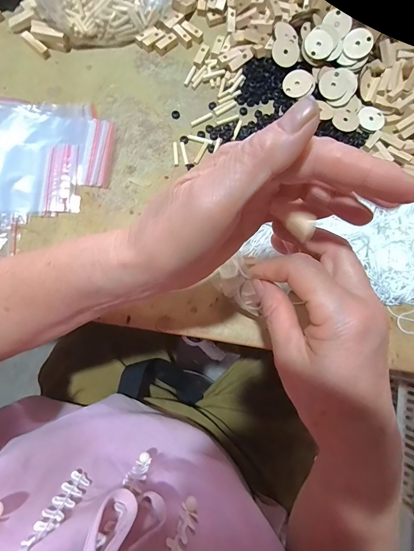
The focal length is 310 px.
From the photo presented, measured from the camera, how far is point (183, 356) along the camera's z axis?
1.03 metres

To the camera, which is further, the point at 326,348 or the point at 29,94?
the point at 29,94

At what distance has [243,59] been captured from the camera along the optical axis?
0.39m

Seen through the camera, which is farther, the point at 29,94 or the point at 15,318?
the point at 29,94

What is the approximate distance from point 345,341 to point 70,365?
38.1 centimetres

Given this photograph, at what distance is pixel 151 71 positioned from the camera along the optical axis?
405 millimetres

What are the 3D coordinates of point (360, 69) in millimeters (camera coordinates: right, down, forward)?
(190, -255, 388)

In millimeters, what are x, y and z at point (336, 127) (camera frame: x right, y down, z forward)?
(160, -183, 386)

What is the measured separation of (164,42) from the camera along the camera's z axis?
40.6 centimetres

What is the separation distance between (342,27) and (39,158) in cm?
39.7

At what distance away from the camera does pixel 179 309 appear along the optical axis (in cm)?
33.3

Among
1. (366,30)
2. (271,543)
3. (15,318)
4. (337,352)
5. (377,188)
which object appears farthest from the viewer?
(366,30)

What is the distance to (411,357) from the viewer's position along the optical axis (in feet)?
1.07

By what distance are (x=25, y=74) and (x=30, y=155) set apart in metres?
0.13

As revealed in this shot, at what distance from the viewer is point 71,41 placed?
1.338 ft

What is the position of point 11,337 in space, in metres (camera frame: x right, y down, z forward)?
(-0.144, 0.046, 0.231)

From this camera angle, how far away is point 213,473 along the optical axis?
0.32 metres

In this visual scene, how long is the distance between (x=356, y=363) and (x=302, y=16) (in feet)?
1.45

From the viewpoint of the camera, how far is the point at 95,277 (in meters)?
0.18

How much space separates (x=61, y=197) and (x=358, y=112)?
14.82 inches

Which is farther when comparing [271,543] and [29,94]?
[29,94]

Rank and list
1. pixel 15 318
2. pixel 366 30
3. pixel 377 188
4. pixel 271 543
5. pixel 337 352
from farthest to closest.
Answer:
pixel 366 30, pixel 271 543, pixel 15 318, pixel 337 352, pixel 377 188

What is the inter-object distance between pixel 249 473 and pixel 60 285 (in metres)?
0.37
